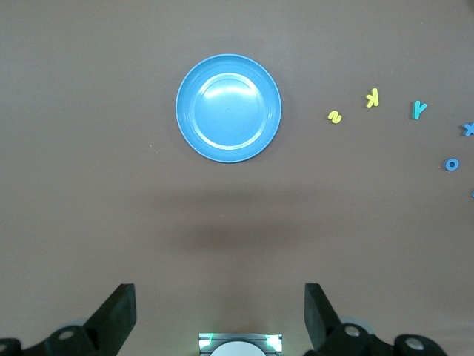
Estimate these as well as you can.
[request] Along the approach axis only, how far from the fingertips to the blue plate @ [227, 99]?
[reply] Estimated 40.1 centimetres.
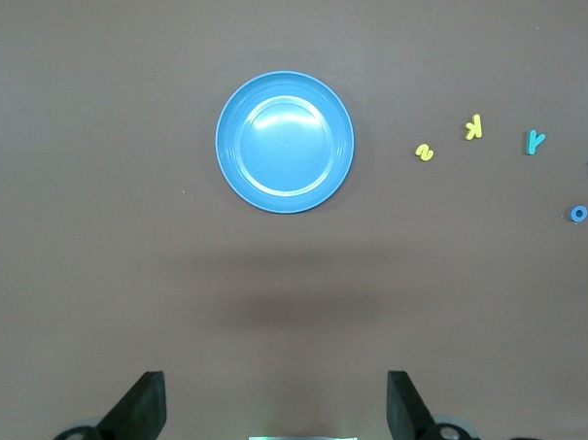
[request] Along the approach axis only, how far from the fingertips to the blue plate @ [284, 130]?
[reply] Estimated 40.1 centimetres.
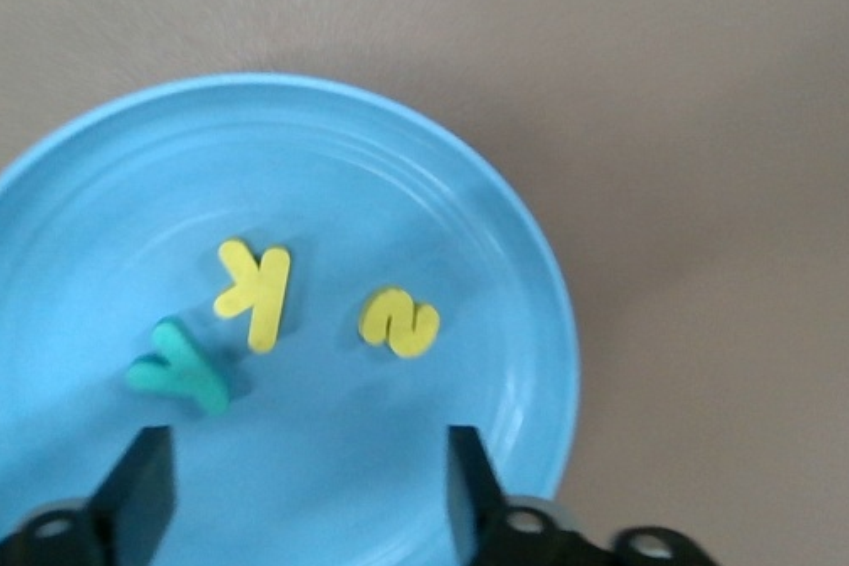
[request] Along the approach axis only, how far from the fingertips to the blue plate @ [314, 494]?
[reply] Estimated 5.2 centimetres.
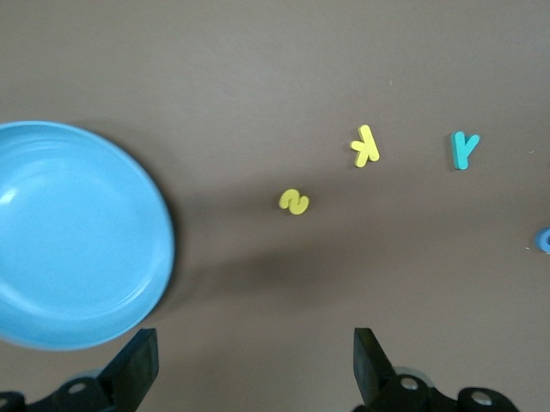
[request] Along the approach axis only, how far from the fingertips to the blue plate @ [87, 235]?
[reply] Estimated 13.1 centimetres.
